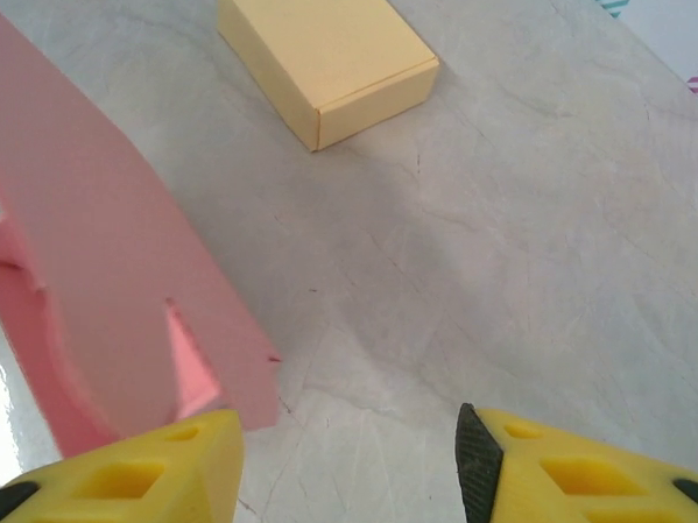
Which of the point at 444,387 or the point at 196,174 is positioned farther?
the point at 196,174

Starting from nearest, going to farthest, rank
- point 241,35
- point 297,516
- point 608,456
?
point 608,456, point 297,516, point 241,35

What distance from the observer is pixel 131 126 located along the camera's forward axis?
13.20 inches

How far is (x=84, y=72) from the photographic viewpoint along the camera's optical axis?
1.152 ft

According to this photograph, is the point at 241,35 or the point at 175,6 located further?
the point at 175,6

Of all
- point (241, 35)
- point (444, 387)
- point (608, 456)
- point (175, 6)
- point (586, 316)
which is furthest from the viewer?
point (175, 6)

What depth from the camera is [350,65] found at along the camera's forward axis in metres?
0.32

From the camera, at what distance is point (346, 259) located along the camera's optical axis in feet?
1.01

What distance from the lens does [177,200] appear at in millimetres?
316

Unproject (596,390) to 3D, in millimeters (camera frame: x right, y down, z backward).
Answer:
(156, 82, -287)

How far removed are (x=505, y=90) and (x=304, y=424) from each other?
12.00 inches

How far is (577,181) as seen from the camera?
34.9cm

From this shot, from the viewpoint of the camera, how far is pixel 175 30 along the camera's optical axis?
1.230ft

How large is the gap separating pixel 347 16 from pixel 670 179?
279 millimetres

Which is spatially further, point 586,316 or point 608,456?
point 586,316

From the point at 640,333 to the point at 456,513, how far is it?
0.17 metres

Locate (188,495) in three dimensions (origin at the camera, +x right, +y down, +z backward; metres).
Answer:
(-0.023, 0.033, -0.064)

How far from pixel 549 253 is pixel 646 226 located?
8.3cm

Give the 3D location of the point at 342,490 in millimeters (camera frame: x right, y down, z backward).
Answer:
(-4, 128, -254)

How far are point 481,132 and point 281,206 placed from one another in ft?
0.56

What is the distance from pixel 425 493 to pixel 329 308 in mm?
121

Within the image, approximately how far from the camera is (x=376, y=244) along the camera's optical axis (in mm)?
315

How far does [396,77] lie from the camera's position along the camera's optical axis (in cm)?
31.9
